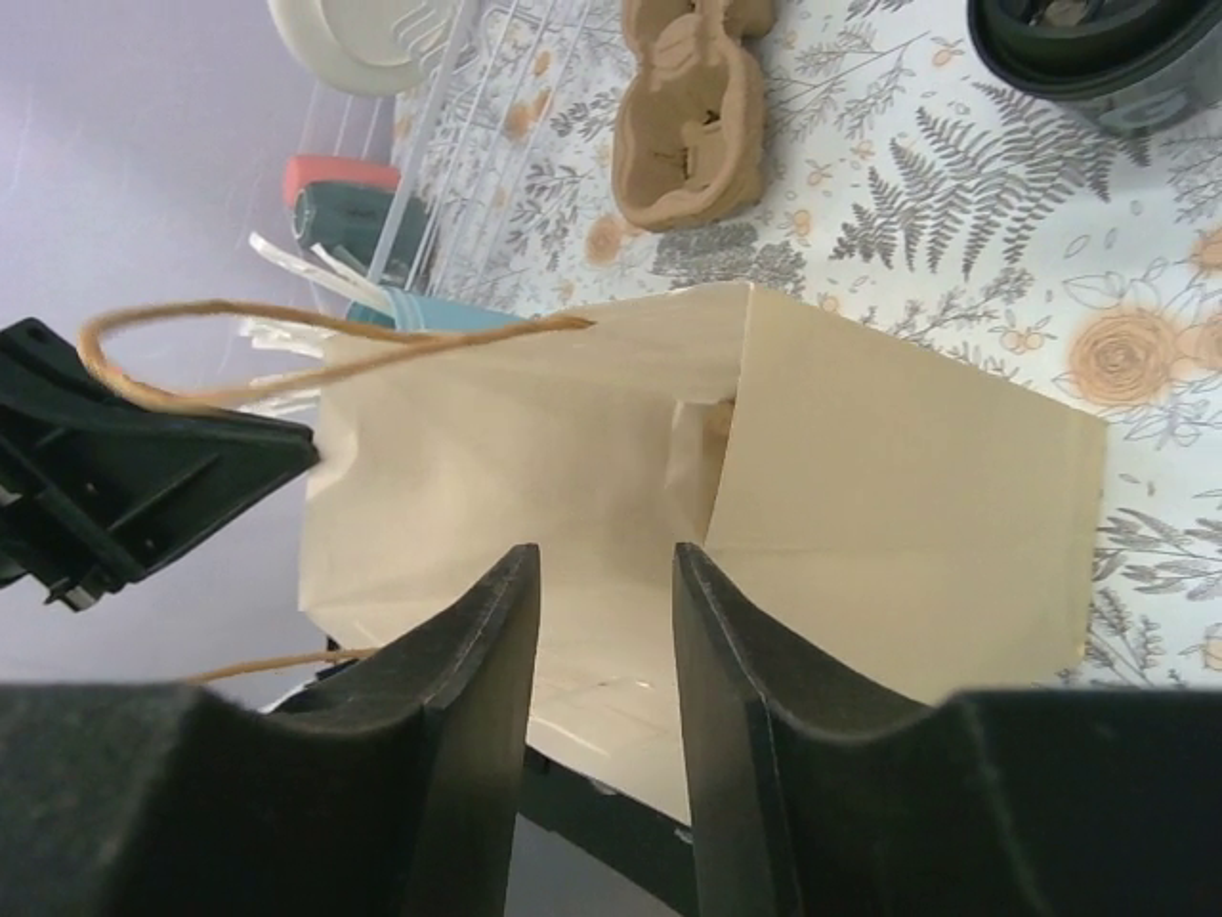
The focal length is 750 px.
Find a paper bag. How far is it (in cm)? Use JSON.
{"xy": [902, 505], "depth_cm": 20.0}
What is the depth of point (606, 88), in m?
0.590
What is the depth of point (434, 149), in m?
0.781
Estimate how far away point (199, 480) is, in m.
0.292
